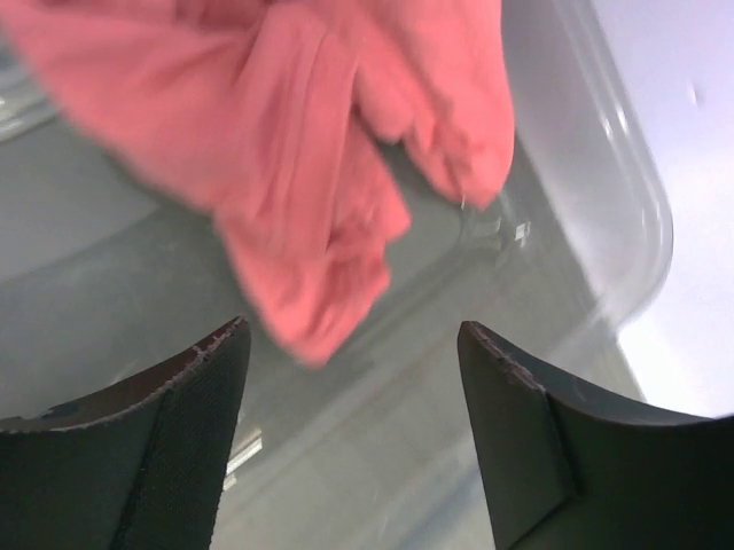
how far is the pink cloth at pixel x=246, y=105 in front of gripper along the direction its pointing
A rough figure will do. 10 cm
Left/right offset of the pink cloth at pixel x=246, y=105 with respect to the end effector? A rough figure will do. left by 5 cm
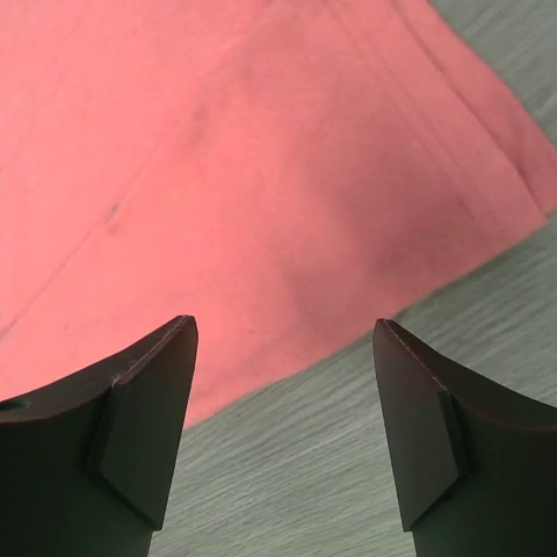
how far is the pink cloth at pixel x=274, y=171 in front of gripper along the direction its pointing
A rough figure will do. 9 cm
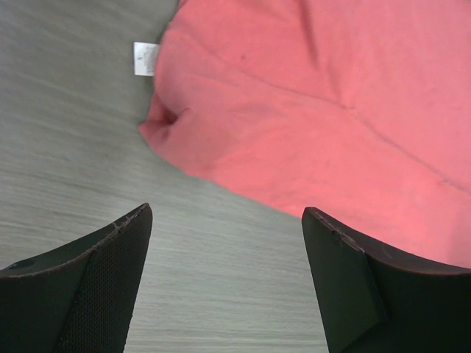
how far is the pink cloth at pixel x=326, y=104 in front of gripper along the direction its pointing
A rough figure will do. 19 cm
